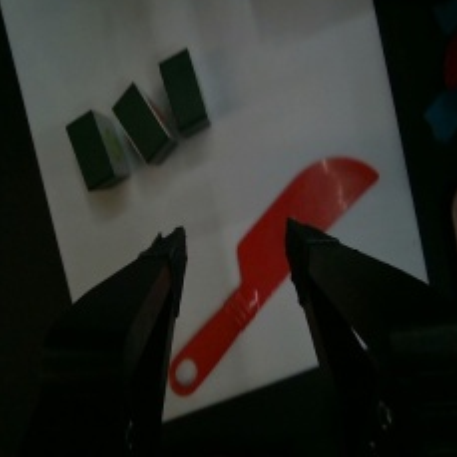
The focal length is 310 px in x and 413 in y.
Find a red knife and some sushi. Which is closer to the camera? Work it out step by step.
Red knife: pixel (324, 204), depth ~ 23.6 cm
Sushi: pixel (138, 128), depth ~ 20.2 cm
Depths: 20.2 < 23.6
Answer: sushi
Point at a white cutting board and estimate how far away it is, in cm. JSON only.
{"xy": [284, 88], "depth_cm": 23.4}
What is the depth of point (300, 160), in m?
0.235
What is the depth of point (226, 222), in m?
0.238
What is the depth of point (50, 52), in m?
0.235
